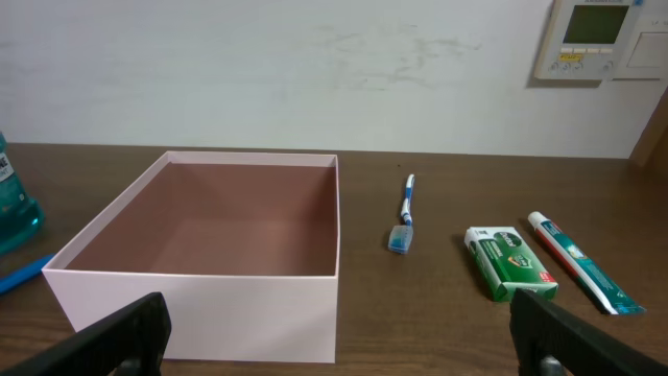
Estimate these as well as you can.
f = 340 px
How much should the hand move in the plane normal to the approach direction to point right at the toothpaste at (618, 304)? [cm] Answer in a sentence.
Move the gripper 26.2 cm to the right and 15.4 cm down.
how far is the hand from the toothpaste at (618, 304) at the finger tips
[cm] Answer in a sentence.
I'd put it at 34.5 cm.
